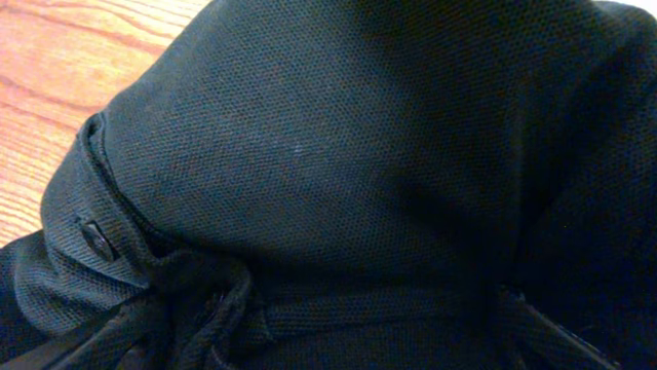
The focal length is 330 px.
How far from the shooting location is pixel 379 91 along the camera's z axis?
7.6 cm

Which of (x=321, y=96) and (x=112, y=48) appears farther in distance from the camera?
(x=112, y=48)

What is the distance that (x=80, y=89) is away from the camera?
0.258m

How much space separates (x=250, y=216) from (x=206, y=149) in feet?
0.062

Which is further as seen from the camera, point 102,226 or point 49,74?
point 49,74

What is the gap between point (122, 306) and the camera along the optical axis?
7.6 cm

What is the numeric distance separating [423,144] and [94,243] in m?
0.087

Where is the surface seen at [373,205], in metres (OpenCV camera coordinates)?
(0.010, 0.005, 0.081)

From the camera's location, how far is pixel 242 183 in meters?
0.080

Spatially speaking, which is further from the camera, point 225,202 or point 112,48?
point 112,48

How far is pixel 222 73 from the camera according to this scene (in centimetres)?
8.0

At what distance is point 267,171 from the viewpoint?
0.259 feet

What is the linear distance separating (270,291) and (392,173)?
0.148 ft

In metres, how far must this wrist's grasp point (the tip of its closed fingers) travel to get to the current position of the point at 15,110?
0.318

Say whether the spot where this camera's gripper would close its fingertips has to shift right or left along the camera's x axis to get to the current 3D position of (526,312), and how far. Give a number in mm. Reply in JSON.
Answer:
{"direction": "right", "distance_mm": 48}

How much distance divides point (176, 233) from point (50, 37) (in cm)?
30.6

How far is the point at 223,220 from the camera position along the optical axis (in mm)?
82

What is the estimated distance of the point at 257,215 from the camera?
82mm

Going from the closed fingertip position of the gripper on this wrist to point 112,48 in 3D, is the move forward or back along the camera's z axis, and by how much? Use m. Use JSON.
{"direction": "forward", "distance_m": 0.166}

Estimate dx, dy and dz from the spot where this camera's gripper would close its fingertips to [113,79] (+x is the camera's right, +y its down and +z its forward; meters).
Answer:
(-0.167, -0.115, 0.159)

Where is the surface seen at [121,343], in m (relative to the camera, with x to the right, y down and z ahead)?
(-0.046, 0.035, 0.073)

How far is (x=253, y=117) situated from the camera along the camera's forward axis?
79 mm

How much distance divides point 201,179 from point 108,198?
2.6cm

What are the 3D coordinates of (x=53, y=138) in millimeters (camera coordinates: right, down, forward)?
(-212, -36, 252)
